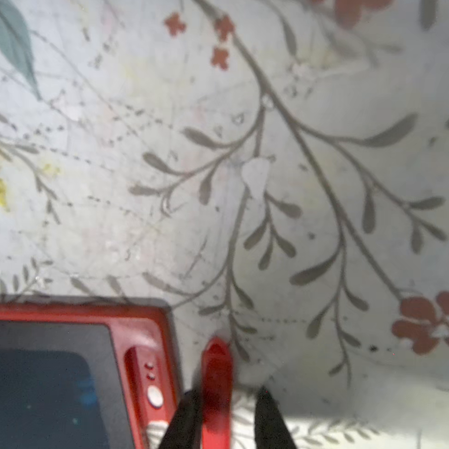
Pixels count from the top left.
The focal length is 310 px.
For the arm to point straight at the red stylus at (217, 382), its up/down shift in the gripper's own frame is 1.1 cm up.
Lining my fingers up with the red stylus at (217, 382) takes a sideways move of 0.4 cm to the left.
